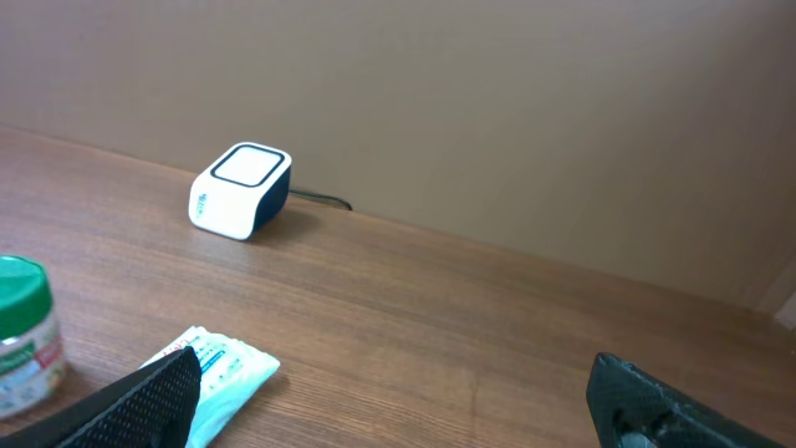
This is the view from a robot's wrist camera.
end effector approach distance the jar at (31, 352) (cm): 11.6
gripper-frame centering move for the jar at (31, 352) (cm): left 22.3 and down 10.3
